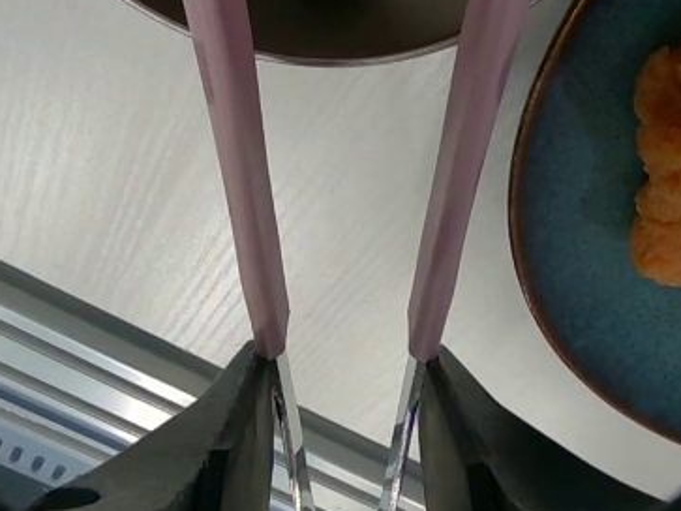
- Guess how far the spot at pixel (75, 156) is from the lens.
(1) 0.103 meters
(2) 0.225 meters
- (2)
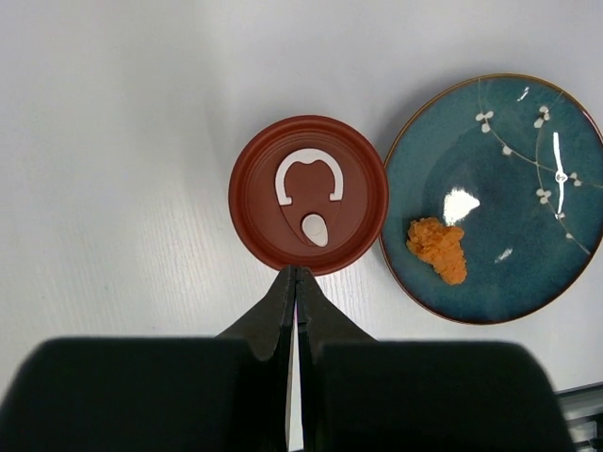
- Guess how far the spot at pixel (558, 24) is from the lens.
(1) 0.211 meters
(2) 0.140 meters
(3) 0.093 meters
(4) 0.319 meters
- (4)
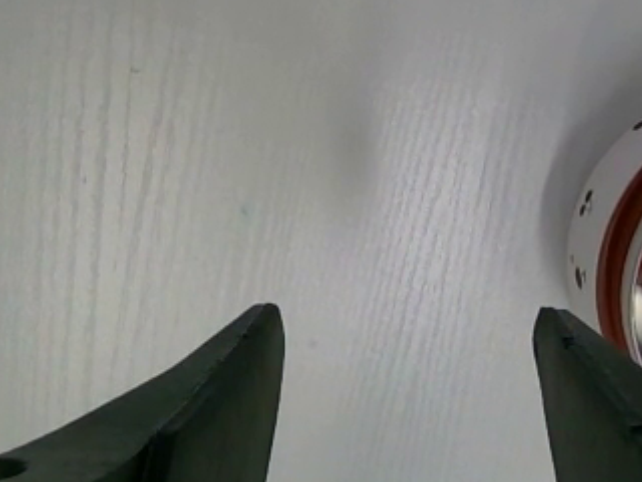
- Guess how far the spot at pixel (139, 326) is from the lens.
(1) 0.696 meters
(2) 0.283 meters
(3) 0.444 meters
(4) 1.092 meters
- (2)
